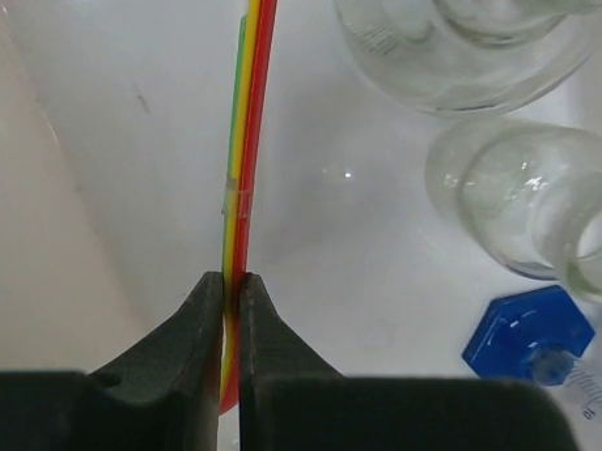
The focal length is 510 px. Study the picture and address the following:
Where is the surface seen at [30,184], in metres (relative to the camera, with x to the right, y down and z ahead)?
(-0.103, -0.015, 0.185)

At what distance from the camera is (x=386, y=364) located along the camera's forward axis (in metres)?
0.234

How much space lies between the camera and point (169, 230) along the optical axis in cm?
19.9

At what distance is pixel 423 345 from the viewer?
23.3 centimetres

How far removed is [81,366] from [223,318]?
130mm

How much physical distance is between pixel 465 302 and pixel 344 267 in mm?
57

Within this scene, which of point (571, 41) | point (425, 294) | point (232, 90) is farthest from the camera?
point (425, 294)

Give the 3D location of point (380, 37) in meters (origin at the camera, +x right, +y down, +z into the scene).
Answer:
(0.021, -0.050, 0.136)

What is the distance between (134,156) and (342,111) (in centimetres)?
8.0

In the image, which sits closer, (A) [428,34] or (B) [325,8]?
(A) [428,34]

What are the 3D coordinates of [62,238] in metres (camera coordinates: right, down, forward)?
(-0.095, 0.005, 0.194)

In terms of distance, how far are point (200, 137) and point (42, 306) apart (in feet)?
0.320

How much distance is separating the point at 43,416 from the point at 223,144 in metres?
0.166

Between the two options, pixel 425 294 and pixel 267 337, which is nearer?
pixel 267 337

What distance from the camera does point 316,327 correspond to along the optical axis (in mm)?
223

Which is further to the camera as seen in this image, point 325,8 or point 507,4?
point 325,8

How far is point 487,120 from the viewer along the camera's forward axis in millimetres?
199

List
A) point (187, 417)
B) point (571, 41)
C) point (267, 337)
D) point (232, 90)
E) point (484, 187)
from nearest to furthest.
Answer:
point (187, 417), point (267, 337), point (571, 41), point (484, 187), point (232, 90)

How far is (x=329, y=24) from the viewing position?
7.13 inches

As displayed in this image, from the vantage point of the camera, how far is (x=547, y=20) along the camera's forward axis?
0.384 feet

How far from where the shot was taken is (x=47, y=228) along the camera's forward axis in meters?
0.192

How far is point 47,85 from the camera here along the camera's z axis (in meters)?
0.174

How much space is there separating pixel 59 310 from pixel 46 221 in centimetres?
4.0
